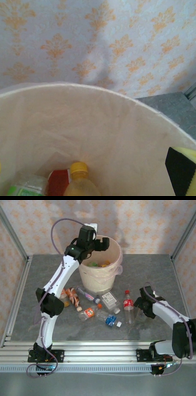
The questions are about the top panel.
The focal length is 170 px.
<question>Please say if the bin at (125, 131) is on the left or right of the tool.
A. right
B. left</question>
<answer>A. right</answer>
<question>Does the TCP fall short of the bin at (125, 131) after 0.16 m along its heading?
A. Yes
B. No</question>
<answer>B. No</answer>
